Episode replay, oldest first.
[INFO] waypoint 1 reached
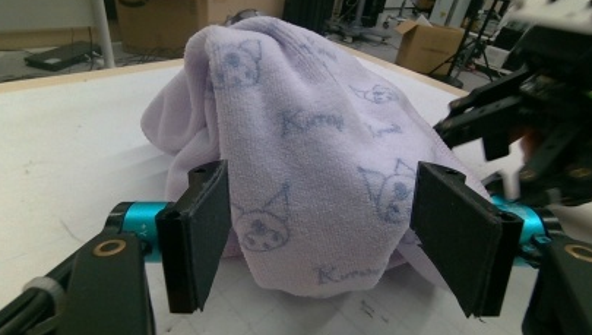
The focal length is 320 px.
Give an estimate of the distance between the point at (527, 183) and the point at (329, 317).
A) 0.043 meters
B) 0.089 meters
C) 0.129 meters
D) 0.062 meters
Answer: C) 0.129 meters
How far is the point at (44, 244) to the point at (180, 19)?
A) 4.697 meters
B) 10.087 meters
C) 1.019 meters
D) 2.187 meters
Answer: D) 2.187 meters
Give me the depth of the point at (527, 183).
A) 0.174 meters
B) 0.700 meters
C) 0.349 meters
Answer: A) 0.174 meters
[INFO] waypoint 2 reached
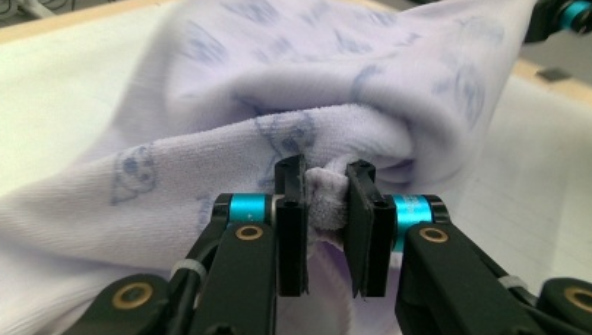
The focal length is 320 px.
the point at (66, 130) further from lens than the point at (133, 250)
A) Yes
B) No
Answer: A) Yes
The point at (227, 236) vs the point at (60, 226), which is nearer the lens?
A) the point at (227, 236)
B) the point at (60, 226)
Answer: A) the point at (227, 236)
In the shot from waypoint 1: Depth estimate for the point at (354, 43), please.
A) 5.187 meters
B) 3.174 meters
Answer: B) 3.174 meters
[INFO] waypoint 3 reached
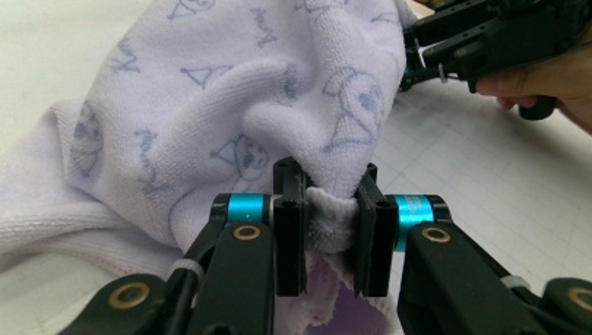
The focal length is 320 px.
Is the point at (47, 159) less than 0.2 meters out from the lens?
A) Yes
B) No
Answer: A) Yes
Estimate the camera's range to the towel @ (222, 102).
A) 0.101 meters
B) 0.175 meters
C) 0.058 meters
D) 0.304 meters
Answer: A) 0.101 meters
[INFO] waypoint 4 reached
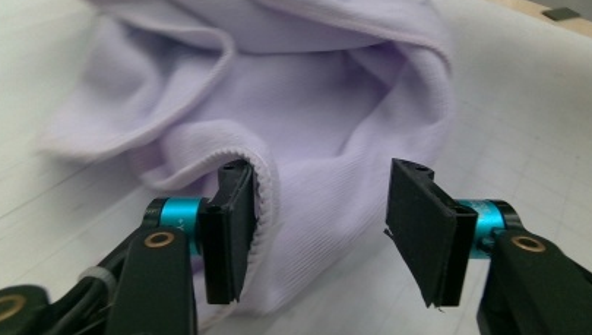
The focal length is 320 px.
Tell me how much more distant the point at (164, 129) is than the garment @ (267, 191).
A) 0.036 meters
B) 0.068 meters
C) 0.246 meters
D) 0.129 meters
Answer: A) 0.036 meters
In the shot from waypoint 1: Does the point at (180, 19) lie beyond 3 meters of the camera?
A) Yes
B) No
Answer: B) No
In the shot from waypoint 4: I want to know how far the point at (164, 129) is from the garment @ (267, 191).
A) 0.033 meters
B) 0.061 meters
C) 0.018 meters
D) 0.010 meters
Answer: B) 0.061 meters
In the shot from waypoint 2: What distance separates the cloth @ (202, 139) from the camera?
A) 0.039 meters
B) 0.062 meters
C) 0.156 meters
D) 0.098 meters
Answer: D) 0.098 meters
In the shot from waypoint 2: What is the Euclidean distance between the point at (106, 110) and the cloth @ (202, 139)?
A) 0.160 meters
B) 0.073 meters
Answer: A) 0.160 meters
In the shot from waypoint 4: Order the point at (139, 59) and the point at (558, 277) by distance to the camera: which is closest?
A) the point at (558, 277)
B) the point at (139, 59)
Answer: A) the point at (558, 277)
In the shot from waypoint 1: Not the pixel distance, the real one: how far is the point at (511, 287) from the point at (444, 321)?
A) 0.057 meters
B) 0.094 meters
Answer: A) 0.057 meters
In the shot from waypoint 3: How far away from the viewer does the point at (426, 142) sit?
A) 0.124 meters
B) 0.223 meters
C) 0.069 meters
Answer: B) 0.223 meters
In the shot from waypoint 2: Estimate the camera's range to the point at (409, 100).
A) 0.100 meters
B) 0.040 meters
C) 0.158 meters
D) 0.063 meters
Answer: A) 0.100 meters
